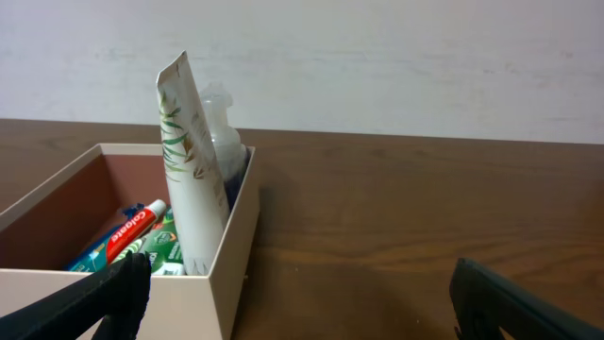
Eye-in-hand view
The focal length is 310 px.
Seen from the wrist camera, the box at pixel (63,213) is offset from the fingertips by 10 inches to the left.
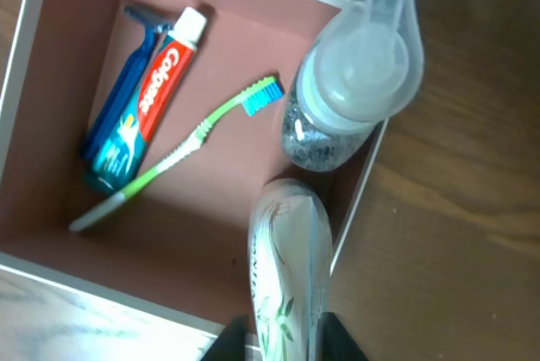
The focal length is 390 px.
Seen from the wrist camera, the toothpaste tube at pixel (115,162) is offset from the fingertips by 5 inches to the left.
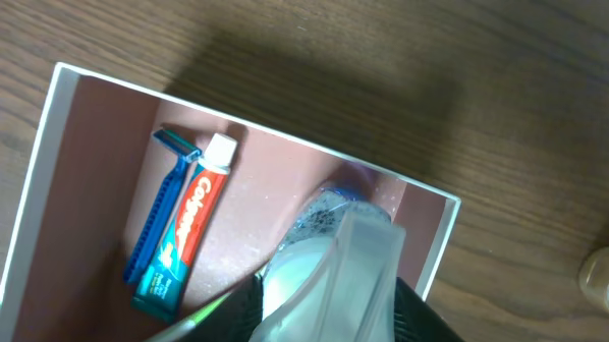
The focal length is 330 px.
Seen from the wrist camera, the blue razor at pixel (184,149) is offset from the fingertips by 4 inches to the left.
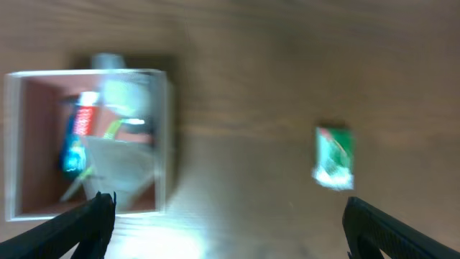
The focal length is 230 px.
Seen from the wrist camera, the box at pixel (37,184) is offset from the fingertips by 11 inches to the left.
